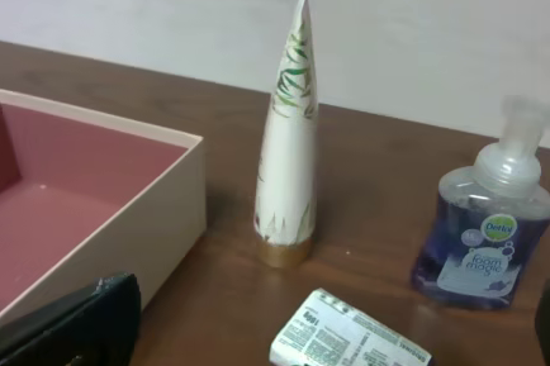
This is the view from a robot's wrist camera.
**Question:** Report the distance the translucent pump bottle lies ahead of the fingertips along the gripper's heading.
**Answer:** About 15.9cm

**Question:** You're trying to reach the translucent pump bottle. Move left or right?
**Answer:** Right

